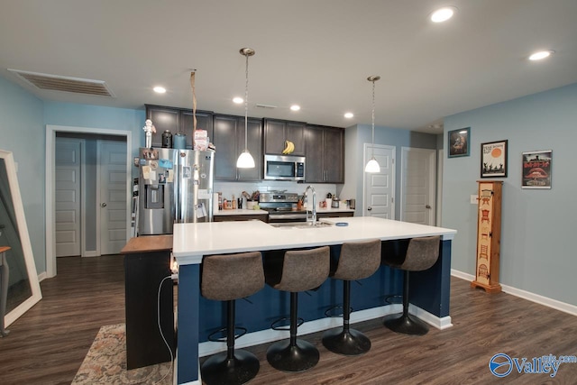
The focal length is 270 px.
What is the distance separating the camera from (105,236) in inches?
200

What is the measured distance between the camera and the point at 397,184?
209 inches

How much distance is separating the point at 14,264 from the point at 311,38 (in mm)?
3649

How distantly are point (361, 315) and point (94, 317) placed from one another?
2655 mm

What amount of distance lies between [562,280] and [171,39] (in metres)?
4.59

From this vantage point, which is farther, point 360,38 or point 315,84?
point 315,84

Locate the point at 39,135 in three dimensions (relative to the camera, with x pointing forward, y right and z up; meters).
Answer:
(3.61, -3.31, 0.75)

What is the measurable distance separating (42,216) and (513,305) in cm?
602

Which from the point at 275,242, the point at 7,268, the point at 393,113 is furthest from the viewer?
the point at 393,113

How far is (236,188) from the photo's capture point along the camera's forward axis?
15.7 ft

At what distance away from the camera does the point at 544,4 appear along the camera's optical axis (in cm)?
167

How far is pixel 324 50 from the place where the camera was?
90.2 inches

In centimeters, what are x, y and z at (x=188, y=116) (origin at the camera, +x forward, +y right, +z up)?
(407, -149, 113)

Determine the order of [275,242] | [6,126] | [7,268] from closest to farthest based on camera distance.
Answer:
[275,242] < [7,268] < [6,126]

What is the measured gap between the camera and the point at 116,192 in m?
5.10

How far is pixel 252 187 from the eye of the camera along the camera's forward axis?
15.9 feet

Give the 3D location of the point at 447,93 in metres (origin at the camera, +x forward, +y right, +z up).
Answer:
(3.26, 1.90, 1.19)

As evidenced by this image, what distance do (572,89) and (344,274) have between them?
3.28 metres

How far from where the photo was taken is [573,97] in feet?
9.61

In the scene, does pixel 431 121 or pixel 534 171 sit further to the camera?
pixel 431 121

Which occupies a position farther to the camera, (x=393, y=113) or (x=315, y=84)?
(x=393, y=113)

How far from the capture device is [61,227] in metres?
4.89

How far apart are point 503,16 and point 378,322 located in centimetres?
265
